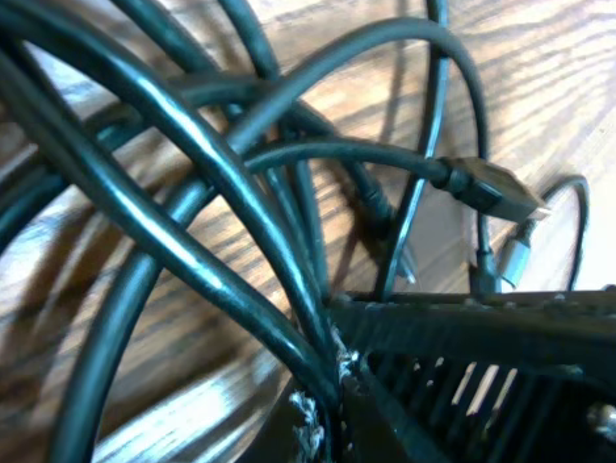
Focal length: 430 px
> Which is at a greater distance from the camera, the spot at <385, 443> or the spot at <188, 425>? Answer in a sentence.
The spot at <188, 425>, it's more distant.
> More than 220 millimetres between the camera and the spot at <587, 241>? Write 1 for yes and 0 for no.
1
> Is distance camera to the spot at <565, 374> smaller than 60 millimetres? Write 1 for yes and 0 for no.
0
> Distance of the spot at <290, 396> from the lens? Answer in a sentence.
It's about 76 millimetres away.
